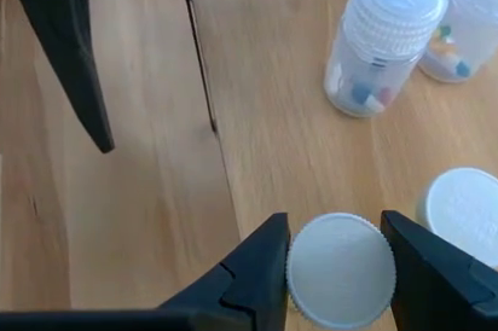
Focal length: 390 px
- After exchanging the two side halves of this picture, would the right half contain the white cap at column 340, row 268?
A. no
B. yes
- A
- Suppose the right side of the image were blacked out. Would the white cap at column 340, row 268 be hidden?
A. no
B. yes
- B
